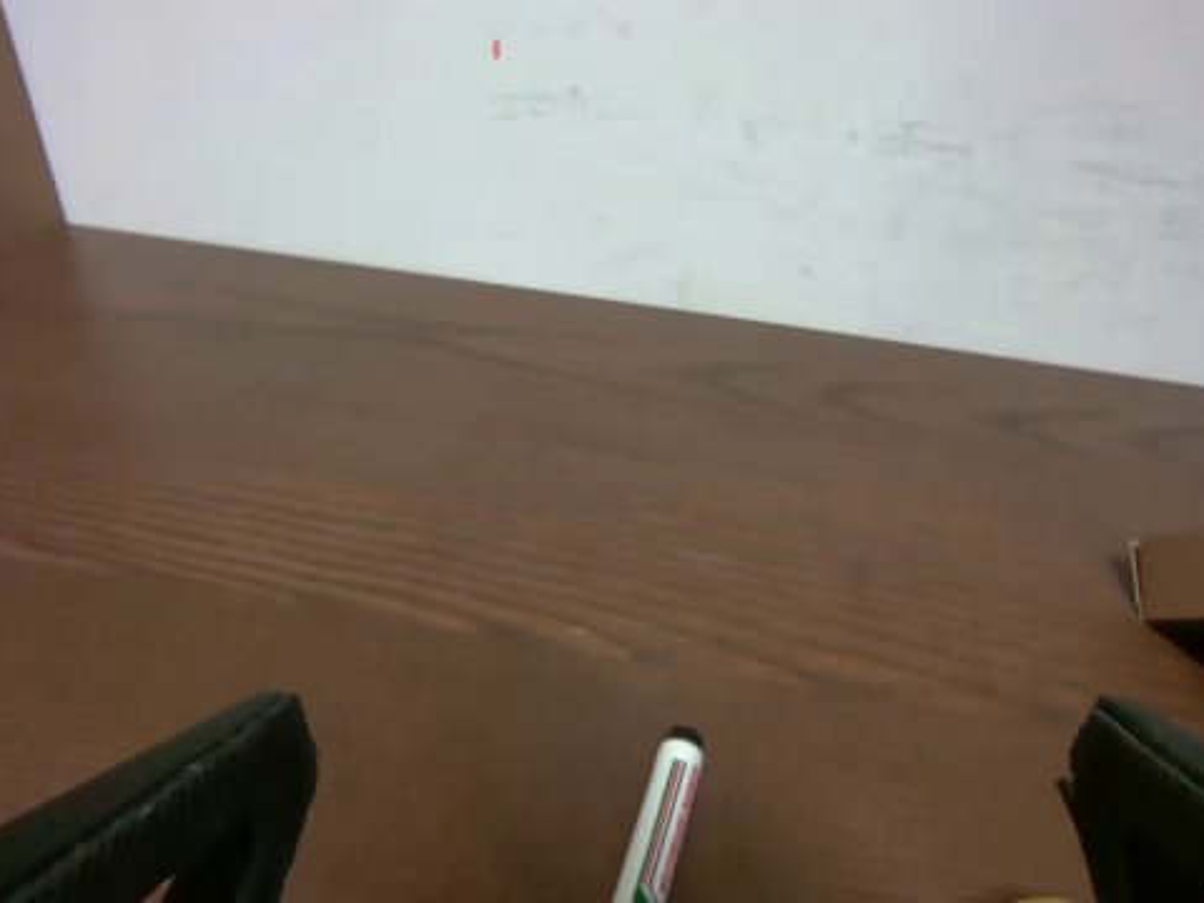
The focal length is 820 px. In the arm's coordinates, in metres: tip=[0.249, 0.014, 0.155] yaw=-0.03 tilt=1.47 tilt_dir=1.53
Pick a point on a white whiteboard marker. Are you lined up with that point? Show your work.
White whiteboard marker: pixel (681, 756)
Spot straight below the gripper: below the picture
Error right in the picture ≈ 0.017 m
Error up in the picture ≈ 0.113 m
Picture right, in the arm's axes = (cos(yaw), sin(yaw)) = (cos(-0.03), sin(-0.03)) = (1.000, -0.030)
Picture up, in the arm's axes = (-sin(yaw), cos(yaw)) = (0.030, 1.000)
Move = error right × picture right + error up × picture up = 0.017 × (1.000, -0.030) + 0.113 × (0.030, 1.000) = (0.020, 0.112) m
Goal = tip + move = (0.249, 0.014) + (0.020, 0.112) = (0.269, 0.126) m
Distance to move = √(0.020² + 0.112²) = 0.114 m
Lined up (within 0.02 m)? 0.114 ≥ 0.02, so no
